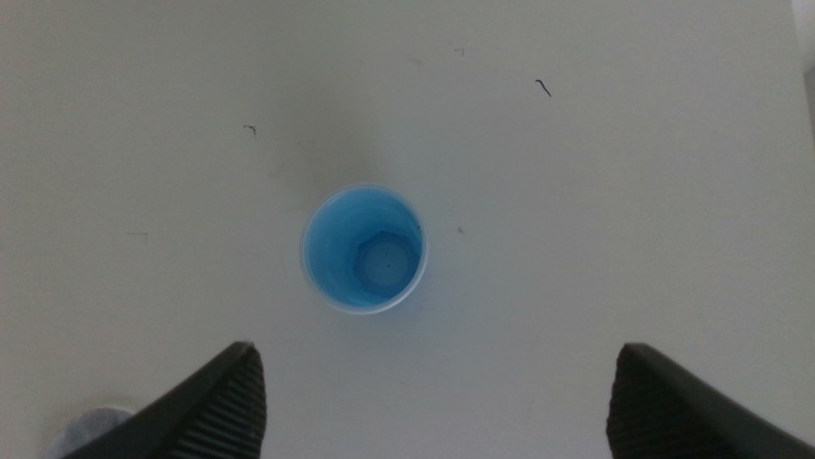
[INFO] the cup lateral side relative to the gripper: Left.
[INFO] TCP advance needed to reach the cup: 0.261 m.
